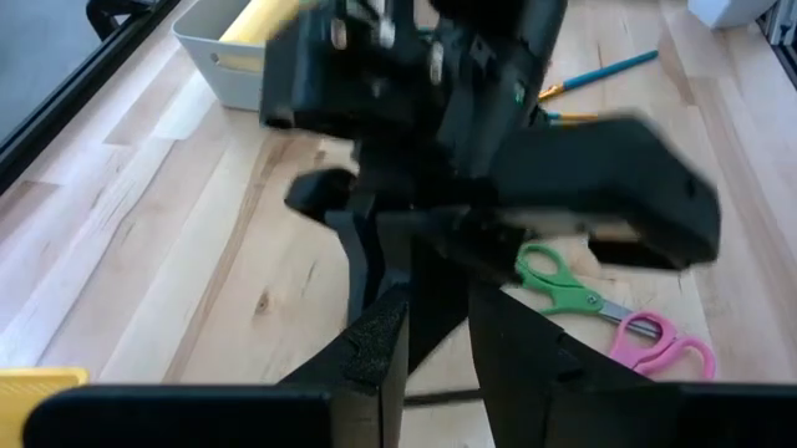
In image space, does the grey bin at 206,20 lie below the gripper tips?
no
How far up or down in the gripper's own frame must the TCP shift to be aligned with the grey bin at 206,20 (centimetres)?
up by 11.3 cm
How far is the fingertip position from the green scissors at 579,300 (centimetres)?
20.1 cm
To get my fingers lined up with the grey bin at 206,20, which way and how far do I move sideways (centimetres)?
left by 20.2 cm
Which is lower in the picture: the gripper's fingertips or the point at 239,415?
the point at 239,415
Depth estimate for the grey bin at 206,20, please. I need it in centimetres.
39.0 cm
